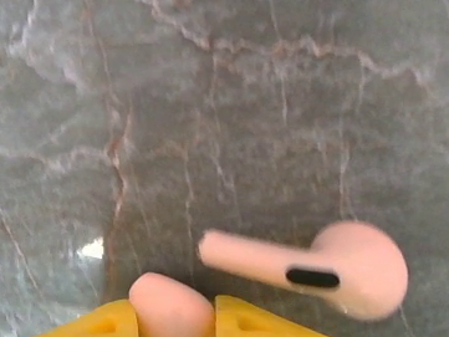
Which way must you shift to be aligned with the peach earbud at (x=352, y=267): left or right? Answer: Right.
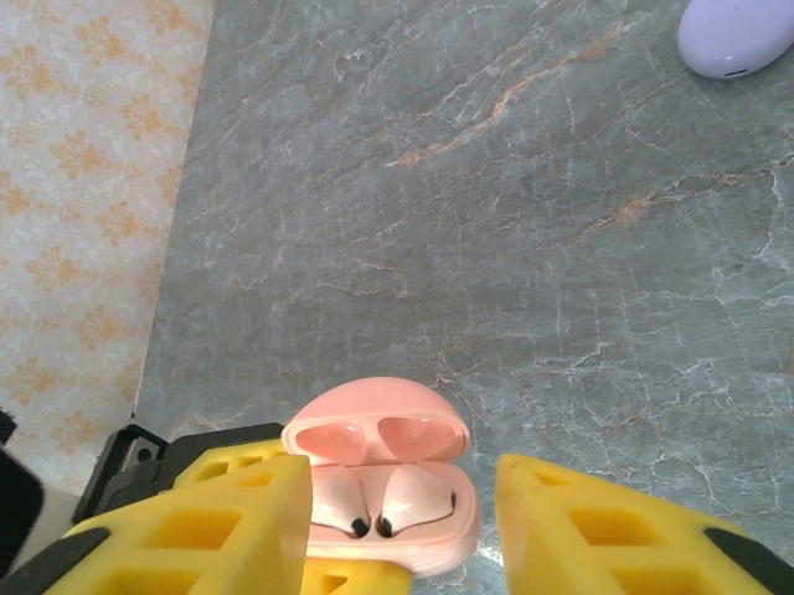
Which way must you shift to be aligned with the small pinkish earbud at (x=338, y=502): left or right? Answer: Left.
